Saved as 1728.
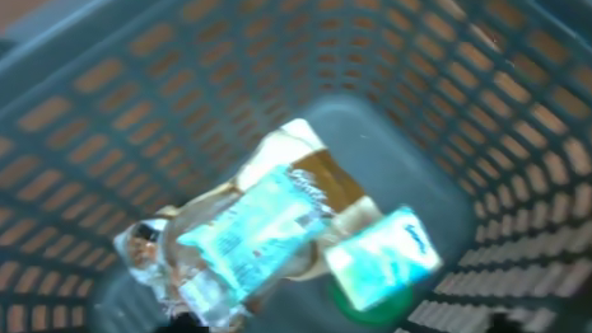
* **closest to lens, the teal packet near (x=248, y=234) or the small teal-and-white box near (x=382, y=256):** the small teal-and-white box
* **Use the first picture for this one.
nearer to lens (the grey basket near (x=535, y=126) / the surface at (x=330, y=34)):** the grey basket near (x=535, y=126)
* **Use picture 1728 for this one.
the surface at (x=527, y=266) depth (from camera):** 25.4cm
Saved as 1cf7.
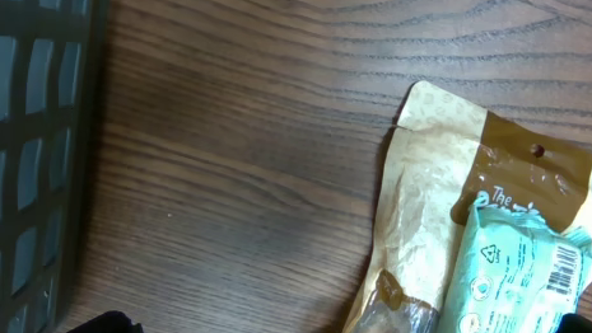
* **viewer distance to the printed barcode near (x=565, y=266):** 19.9cm
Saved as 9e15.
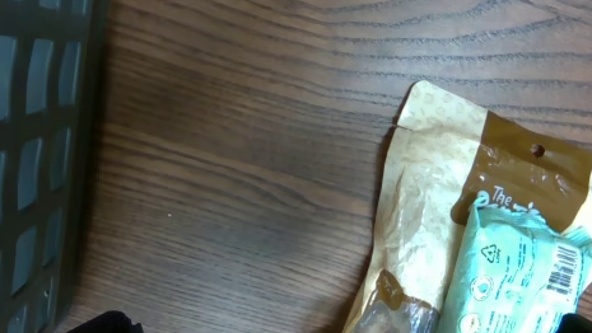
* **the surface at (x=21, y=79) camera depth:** 14.4cm
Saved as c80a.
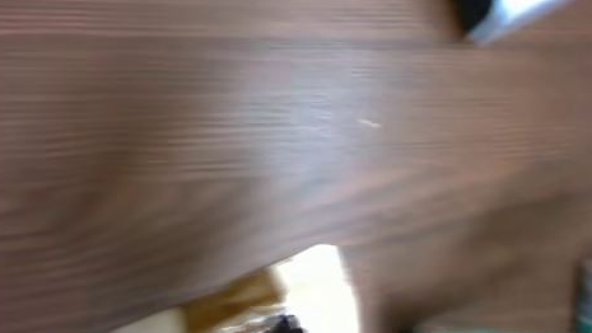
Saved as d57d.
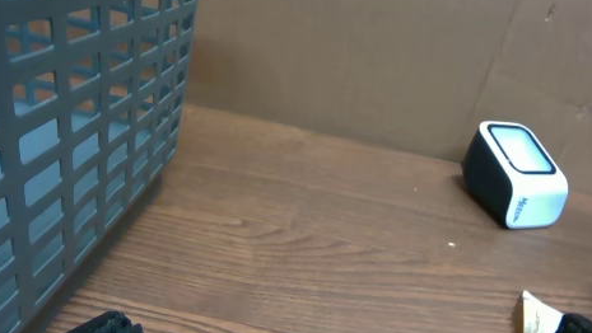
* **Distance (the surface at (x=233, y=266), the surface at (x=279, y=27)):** 36.1cm
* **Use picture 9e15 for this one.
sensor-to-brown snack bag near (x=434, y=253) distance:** 20.4cm
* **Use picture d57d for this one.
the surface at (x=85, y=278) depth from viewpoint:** 31.0cm
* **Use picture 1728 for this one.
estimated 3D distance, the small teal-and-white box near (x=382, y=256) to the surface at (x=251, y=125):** 18.4cm
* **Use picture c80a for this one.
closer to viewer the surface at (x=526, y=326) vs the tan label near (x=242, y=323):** the tan label near (x=242, y=323)
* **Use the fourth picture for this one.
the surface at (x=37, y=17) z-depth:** 24.9cm
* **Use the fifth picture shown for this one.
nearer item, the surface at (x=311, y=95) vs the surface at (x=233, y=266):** the surface at (x=233, y=266)
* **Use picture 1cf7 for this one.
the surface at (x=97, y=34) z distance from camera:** 21.4cm
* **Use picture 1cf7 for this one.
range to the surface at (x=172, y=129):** 23.3cm
